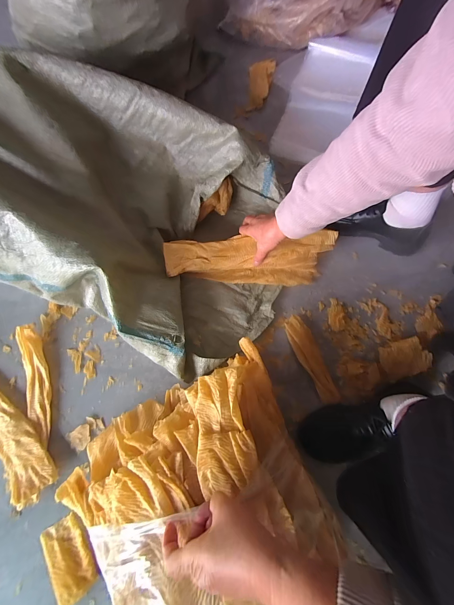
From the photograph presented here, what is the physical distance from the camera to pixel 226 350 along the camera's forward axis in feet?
1.788

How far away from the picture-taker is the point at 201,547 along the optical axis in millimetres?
249

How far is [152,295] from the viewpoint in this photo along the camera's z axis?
50.0cm

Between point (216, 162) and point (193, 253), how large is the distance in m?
0.198

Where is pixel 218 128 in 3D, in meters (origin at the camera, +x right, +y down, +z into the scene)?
(-0.017, -0.351, 0.510)

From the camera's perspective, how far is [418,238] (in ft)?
1.729

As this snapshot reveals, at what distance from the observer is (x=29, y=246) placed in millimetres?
415

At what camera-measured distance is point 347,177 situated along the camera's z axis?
12.25 inches

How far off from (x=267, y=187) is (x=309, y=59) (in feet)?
1.485

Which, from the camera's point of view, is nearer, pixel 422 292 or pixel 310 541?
pixel 310 541

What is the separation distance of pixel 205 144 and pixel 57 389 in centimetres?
60.0

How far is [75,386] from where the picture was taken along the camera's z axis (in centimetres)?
53.0

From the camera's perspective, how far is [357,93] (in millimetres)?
663

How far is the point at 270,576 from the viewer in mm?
215

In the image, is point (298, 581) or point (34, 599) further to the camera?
point (34, 599)

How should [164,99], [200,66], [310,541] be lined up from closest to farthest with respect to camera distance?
[310,541] → [164,99] → [200,66]

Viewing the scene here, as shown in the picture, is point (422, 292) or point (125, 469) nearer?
point (125, 469)

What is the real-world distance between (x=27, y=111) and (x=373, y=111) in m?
0.542

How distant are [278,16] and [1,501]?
4.180 ft

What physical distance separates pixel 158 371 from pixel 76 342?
0.642ft

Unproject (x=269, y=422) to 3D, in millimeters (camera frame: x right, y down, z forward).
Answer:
(64, 180, 381)

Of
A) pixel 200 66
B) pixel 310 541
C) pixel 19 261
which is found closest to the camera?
pixel 310 541

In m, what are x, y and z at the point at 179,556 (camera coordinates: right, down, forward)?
(-0.048, 0.259, 0.258)
